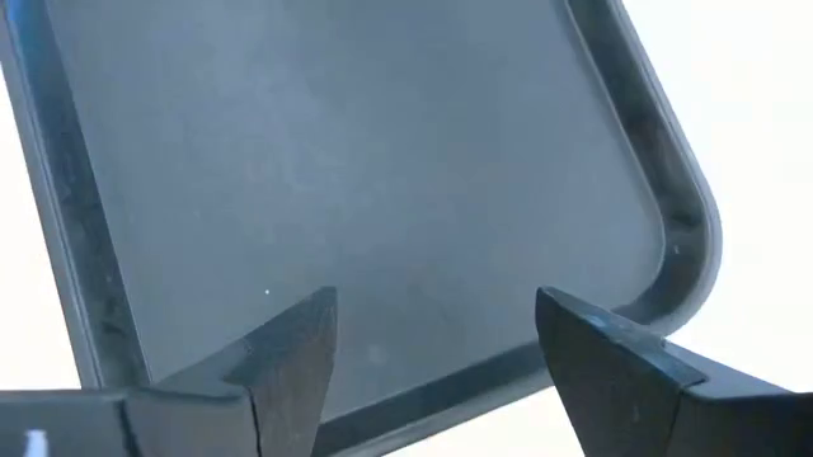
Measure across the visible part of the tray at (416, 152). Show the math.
True size ≈ 37.4 cm
Opposite edges: (43, 227), (718, 227)
Apparent size = 718 − 43 = 675 px
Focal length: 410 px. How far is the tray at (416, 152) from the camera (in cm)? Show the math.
Distance = focal length × true size / apparent size = 410 × 37.4 / 675 = 22.7 cm
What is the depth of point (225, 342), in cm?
22.8
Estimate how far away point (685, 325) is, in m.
0.25
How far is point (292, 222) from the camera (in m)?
0.24
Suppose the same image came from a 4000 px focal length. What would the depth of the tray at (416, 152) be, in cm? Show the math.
Distance = focal length × true size / apparent size = 4000 × 37.4 / 675 = 221.6 cm
